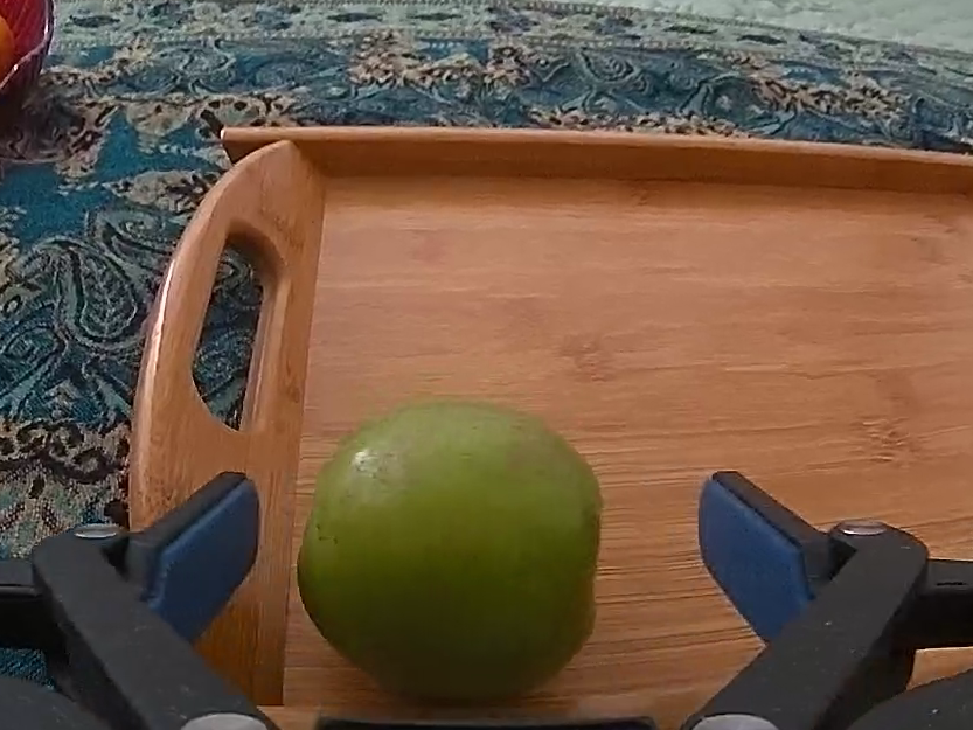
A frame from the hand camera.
In comparison to the green fruit @ 450,550, how is the wooden tray @ 678,285 placed relative to the camera: closer or farther?
[1] farther
[2] closer

1

Which way across the photo must the wooden tray @ 678,285 be dragged so that it reaches the green fruit @ 450,550? Choose right or left.
[1] left
[2] right

1

Can you tell me if the green fruit @ 450,550 is too wide for a gripper that opens to 0.023 m?
[1] No
[2] Yes

2

To get to the green fruit @ 450,550, what vertical direction in the photo does the wooden tray @ 678,285 need to move in?
[1] up
[2] down

2

